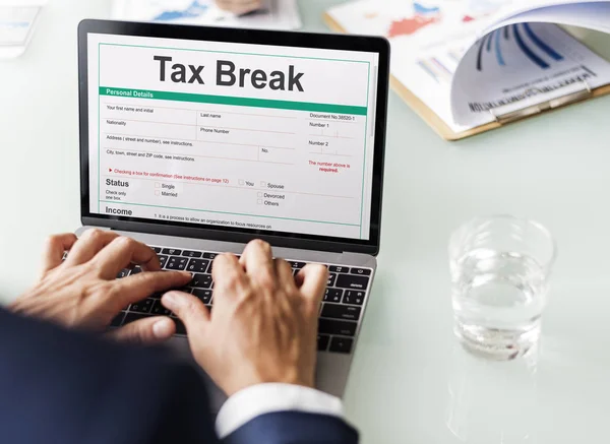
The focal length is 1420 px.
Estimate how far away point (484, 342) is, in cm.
111.2
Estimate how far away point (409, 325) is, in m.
1.150
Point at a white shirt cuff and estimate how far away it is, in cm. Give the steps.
Position in the image: (272, 403)
Endpoints: (219, 411), (340, 399)
Size in pixels = sqrt((340 - 219)**2 + (411 - 399)**2) = 122 px
Actual size ~ 8.4 cm
Distance = focal length * actual size / size in pixels = 1420 * 8.4 / 122 = 97.8 cm
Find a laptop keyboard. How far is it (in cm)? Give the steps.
Position in the image: (202, 286)
Endpoints: (117, 277), (361, 306)
Size in pixels = sqrt((361 - 117)**2 + (306 - 277)**2) = 246 px
Actual size ~ 19.9 cm
Distance = focal length * actual size / size in pixels = 1420 * 19.9 / 246 = 114.9 cm
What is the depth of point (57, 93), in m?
1.409
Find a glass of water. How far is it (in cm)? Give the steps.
Position in the image: (500, 283)
Endpoints: (495, 359), (505, 215)
Size in pixels = sqrt((505 - 495)**2 + (359 - 215)**2) = 144 px
Actual size ~ 11.7 cm
Distance = focal length * actual size / size in pixels = 1420 * 11.7 / 144 = 115.4 cm
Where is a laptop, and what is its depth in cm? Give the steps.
Position in the image: (239, 157)
Endpoints: (80, 45), (376, 252)
Size in pixels = sqrt((376 - 80)**2 + (252 - 45)**2) = 361 px
Actual size ~ 30.3 cm
Distance = focal length * actual size / size in pixels = 1420 * 30.3 / 361 = 119.2 cm
